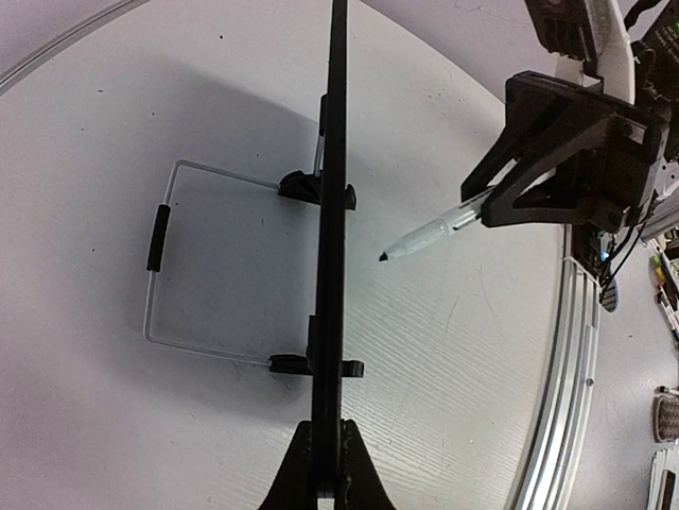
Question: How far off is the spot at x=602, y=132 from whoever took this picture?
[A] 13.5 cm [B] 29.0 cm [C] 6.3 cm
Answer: A

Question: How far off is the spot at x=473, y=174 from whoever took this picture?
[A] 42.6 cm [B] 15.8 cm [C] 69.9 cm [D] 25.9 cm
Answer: B

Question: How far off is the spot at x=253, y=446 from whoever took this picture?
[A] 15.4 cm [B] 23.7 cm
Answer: B

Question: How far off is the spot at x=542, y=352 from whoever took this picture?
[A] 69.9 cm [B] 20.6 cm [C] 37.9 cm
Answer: C

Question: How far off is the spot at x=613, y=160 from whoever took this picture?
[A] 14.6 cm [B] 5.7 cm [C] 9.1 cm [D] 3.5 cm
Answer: A

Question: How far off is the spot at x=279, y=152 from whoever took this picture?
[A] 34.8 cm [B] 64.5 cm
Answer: A

